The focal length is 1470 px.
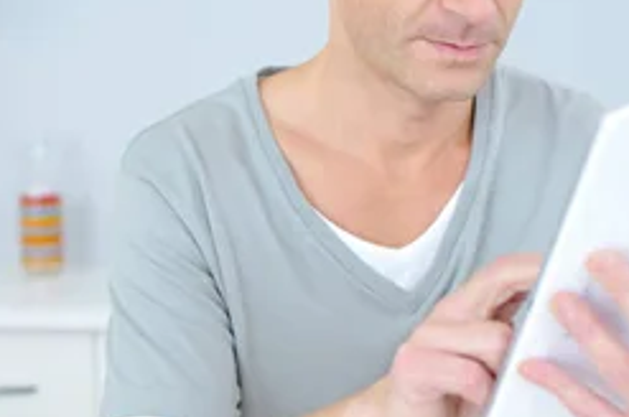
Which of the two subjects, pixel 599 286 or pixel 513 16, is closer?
pixel 599 286

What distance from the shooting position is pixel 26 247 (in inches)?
113

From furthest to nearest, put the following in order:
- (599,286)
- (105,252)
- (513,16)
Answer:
(105,252) → (513,16) → (599,286)

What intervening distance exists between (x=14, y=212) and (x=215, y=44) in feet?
1.82

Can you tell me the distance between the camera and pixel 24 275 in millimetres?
2889

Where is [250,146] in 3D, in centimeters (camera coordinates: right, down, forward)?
(-6, -6, 146)

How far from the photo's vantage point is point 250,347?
1.42m

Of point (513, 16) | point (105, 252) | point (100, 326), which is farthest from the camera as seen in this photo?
point (105, 252)

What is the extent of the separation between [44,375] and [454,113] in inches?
47.6

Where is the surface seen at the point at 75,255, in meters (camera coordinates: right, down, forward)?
(-0.50, 0.10, 3.03)

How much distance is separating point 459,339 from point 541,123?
1.92ft

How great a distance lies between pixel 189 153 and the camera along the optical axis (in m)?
1.44

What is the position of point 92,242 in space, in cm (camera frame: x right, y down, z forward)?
(-46, 7, 303)

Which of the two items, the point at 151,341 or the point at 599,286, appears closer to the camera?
the point at 599,286

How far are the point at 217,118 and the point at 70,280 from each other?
1.40 m

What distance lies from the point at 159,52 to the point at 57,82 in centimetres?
23

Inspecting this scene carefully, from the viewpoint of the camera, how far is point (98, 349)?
244 centimetres

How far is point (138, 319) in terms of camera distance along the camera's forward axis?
4.40 feet

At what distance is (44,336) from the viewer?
2463 millimetres

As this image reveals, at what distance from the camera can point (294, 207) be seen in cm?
142

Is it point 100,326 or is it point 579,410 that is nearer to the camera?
point 579,410

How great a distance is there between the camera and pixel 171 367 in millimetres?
1293

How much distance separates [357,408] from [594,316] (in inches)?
10.2
